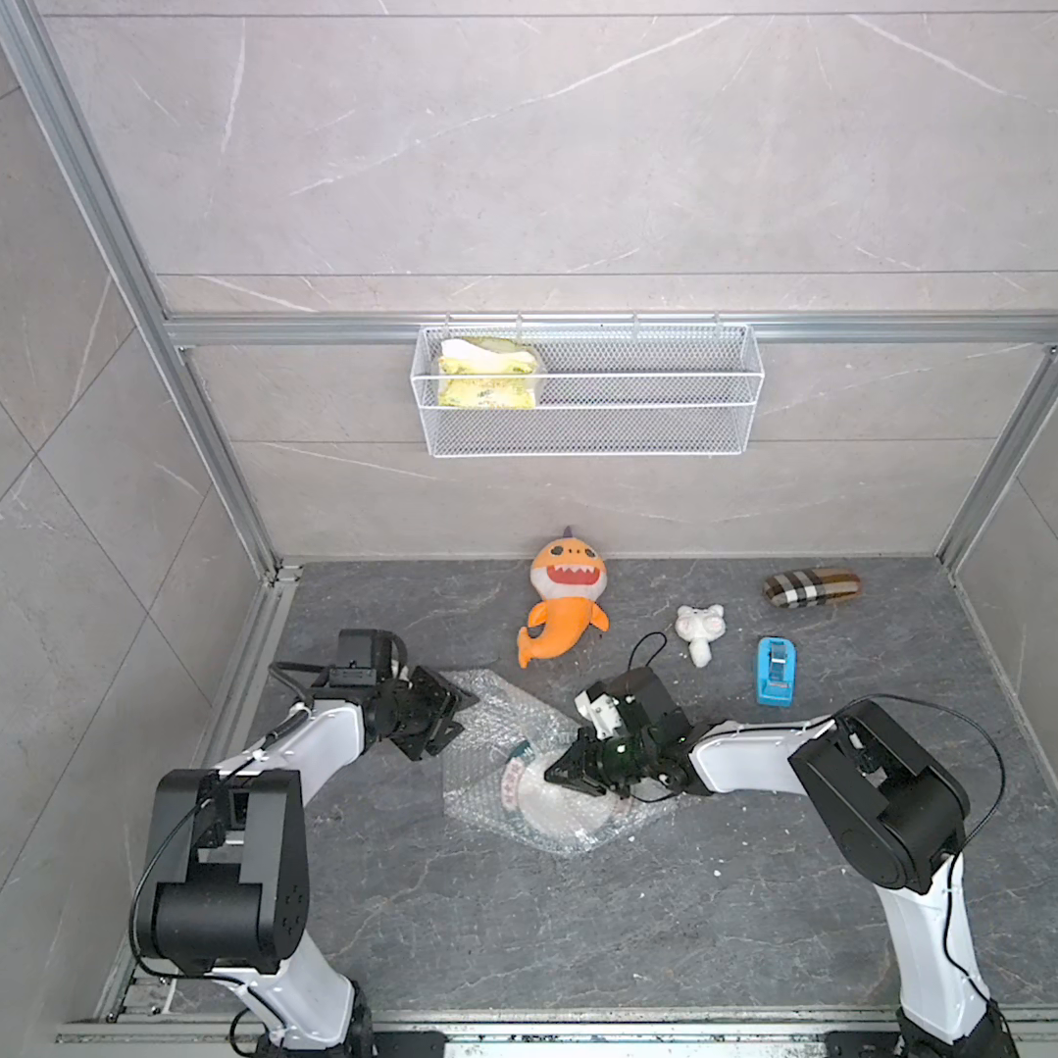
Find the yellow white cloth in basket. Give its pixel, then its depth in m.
(478, 373), 0.888 m
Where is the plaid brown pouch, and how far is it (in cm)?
(810, 586), 114.2 cm
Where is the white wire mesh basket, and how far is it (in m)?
(480, 392), 0.882 m
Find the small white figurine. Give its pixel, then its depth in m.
(700, 628), 1.093 m
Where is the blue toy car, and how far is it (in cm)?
(779, 667), 104.1 cm
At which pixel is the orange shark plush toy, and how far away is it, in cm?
(568, 572), 110.0 cm
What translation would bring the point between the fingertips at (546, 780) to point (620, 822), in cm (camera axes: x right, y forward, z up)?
9.5, -4.8, -4.3
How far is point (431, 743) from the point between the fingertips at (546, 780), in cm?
17.8
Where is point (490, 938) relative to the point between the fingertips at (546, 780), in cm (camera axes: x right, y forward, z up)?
-6.2, -11.3, -16.2
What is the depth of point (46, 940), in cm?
77.4
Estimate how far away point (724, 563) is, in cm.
122.7
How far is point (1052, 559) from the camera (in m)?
1.023
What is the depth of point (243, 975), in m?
0.502
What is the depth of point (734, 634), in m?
1.124
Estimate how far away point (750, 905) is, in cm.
86.4
